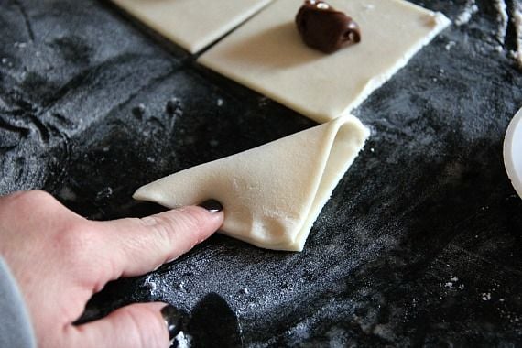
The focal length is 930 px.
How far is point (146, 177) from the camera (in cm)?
50.5
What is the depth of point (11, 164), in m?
0.513
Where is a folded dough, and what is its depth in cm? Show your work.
Location: (270, 183)
Edges: (135, 198), (362, 146)
Apparent size = √((362 − 135)² + (198 − 146)²) = 233 px
Real size ≈ 11.8 cm
Distance from the camera = focal length × real size / apparent size = 930 × 11.8 / 233 = 47.1 cm
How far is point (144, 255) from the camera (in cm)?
42.9
